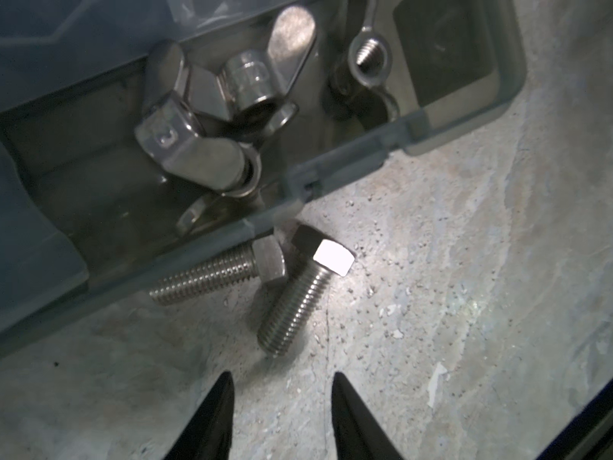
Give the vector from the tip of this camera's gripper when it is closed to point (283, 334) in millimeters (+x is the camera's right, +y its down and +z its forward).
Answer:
(1, -15, 6)

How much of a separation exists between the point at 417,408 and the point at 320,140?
134 mm

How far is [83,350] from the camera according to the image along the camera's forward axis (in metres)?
0.092

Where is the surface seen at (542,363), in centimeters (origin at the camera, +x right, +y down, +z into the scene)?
(13.1, 7.0, 15.7)

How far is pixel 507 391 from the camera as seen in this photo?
0.497 ft

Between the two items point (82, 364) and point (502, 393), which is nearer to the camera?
point (82, 364)

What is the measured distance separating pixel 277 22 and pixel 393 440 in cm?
18.0

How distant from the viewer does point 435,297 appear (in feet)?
0.441

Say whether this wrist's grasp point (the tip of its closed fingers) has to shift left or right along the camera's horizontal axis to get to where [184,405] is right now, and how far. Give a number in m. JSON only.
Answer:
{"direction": "left", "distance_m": 0.042}

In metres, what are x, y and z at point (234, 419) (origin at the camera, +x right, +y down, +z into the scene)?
(-0.032, 0.079, 0.110)

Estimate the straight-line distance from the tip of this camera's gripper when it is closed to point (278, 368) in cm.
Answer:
2.3

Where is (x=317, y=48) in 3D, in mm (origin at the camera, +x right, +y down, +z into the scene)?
(4, -68, 106)

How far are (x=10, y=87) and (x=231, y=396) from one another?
4.52 inches

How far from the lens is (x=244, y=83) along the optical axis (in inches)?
3.30

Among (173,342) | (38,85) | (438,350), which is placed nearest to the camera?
(38,85)

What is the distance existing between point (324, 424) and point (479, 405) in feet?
0.290

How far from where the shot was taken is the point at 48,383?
0.089 m

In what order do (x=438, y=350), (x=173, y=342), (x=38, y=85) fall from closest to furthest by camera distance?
(x=38, y=85)
(x=173, y=342)
(x=438, y=350)

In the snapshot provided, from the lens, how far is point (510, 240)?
5.66 inches

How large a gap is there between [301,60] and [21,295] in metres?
0.103

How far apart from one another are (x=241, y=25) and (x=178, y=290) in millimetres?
95

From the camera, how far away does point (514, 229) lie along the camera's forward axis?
144 millimetres

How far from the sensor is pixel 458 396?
0.143 metres

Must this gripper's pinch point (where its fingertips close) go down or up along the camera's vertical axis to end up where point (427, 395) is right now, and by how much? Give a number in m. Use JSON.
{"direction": "down", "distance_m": 0.026}

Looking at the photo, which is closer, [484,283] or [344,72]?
[344,72]

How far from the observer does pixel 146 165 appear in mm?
92

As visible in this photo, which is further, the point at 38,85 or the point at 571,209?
the point at 571,209
